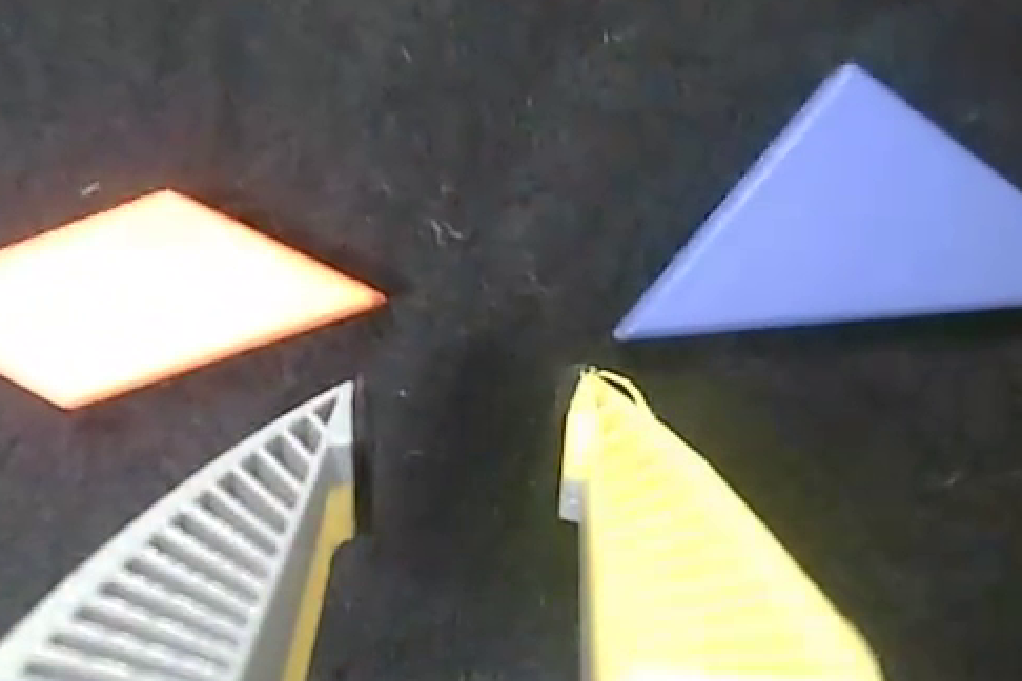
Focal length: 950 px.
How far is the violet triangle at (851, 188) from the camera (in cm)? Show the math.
Real size ≈ 3.4 cm
Opposite edges: (841, 66), (863, 320)
Size in the image = √((863 − 841)² + (320 − 66)²) = 255 px
Depth = focal length × real size ÷ size in the image = 950 × 3.4 ÷ 255 = 12.7 cm
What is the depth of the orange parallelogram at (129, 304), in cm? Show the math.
Real size ≈ 2.8 cm
Opposite edges: (99, 214), (155, 381)
Size in the image = √((155 − 99)² + (381 − 214)²) = 176 px
Depth = focal length × real size ÷ size in the image = 950 × 2.8 ÷ 176 = 15.1 cm
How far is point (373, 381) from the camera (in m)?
0.15
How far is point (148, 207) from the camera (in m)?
0.15
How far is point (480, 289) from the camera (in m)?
0.14
